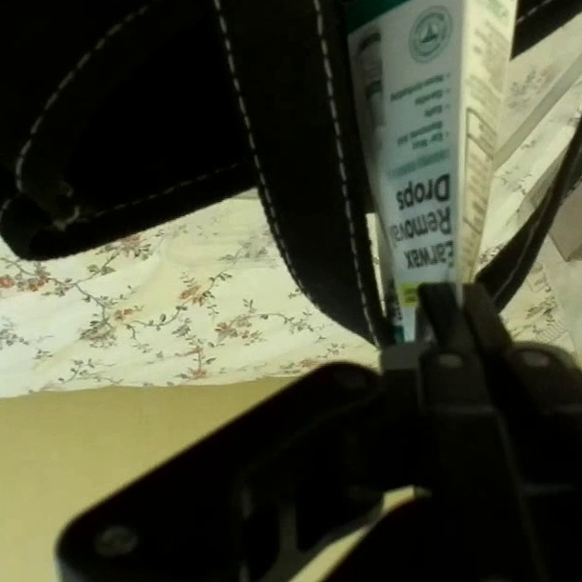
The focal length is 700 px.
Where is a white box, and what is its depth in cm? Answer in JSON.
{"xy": [418, 133], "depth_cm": 16.5}
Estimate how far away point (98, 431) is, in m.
0.960
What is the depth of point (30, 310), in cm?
70.4
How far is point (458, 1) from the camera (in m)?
0.154
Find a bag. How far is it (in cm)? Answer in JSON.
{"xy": [135, 87], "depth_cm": 19.2}
